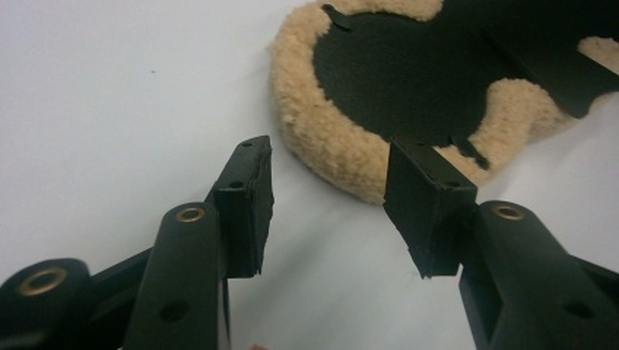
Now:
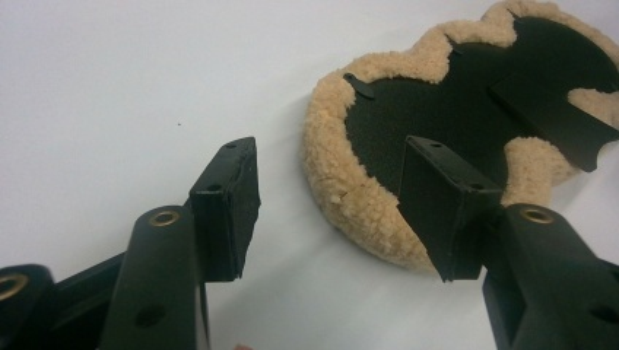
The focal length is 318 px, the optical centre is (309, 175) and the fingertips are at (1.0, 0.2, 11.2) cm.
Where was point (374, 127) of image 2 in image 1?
[348, 58]
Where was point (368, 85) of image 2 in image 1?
[347, 17]
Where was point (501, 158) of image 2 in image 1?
[481, 98]
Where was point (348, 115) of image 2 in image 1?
[317, 43]
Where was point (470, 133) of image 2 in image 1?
[454, 72]
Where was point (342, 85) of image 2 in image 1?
[317, 13]
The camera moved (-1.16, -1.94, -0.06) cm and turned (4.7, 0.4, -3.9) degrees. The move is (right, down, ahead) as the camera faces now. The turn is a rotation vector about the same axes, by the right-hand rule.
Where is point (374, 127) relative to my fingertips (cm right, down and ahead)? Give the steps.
In image 1: (348, 58)
Lens distortion: small
Without the rotation = (348, 58) rotated by (-4.7, -0.4, 3.9) degrees = (352, 90)
Disparity in y = 90 - 127 = -37 px
Pixels from centre = 90 - 175 = -85 px
Depth = (focal length * move down - pixels from centre * move ahead) / disparity = (318 * (-1.94) - (-85) * (-0.06)) / (-37) = (-616.92 - 5.1) / (-37) = -622.02 / (-37) = 16.8 cm
Right of the camera = (x - centre x) * depth / focal length = (374 - 309) * 16.8 / 318 = 3.4 cm
Down from the camera = (y - centre y) * depth / focal length = (127 - 175) * 16.8 / 318 = -2.5 cm
From the fingertips = (right, down, depth) - fingertips = (3.4, -2.5, 16.8) - (1.0, 0.2, 11.2) = (2.4, -2.7, 5.6) cm
Is that point where the fingertips would close? no
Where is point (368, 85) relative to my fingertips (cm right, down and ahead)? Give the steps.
In image 1: (347, 17)
Lens distortion: small
Without the rotation = (347, 17) rotated by (-4.7, -0.4, 3.9) degrees = (353, 51)
Disparity in y = 51 - 85 = -34 px
Pixels from centre = 51 - 175 = -124 px
Depth = (focal length * move down - pixels from centre * move ahead) / disparity = (318 * (-1.94) - (-124) * (-0.06)) / (-34) = (-616.92 - 7.44) / (-34) = -624.36 / (-34) = 18.4 cm
Right of the camera = (x - centre x) * depth / focal length = (368 - 309) * 18.4 / 318 = 3.4 cm
Down from the camera = (y - centre y) * depth / focal length = (85 - 175) * 18.4 / 318 = -5.2 cm
From the fingertips = (right, down, depth) - fingertips = (3.4, -5.2, 18.4) - (1.0, 0.2, 11.2) = (2.4, -5.4, 7.2) cm
Is that point where the fingertips would close? no
